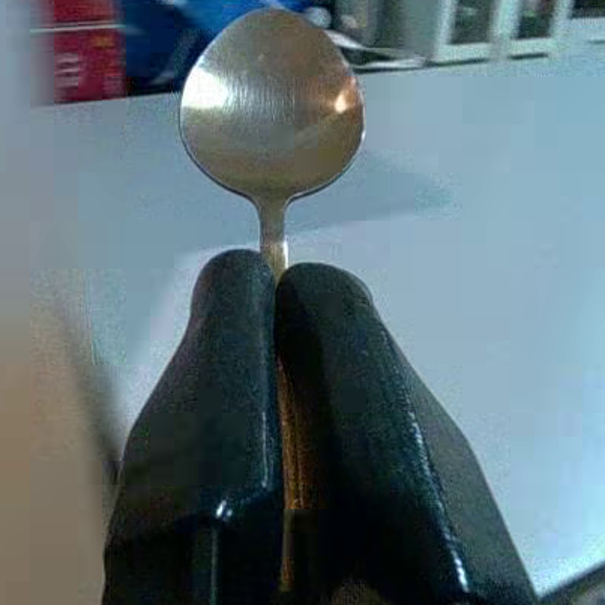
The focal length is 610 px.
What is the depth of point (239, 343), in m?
0.071
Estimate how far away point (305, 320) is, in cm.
8.0
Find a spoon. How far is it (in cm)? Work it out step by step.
Location: (270, 117)
Edges: (214, 179), (355, 79)
Size in pixels = sqrt((355 - 214)^2 + (179 - 79)^2) = 173 px
Physical size: about 3.7 cm
Depth = focal length * physical size / size in pixels = 610 * 3.7 / 173 = 13.0 cm
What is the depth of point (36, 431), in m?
0.221
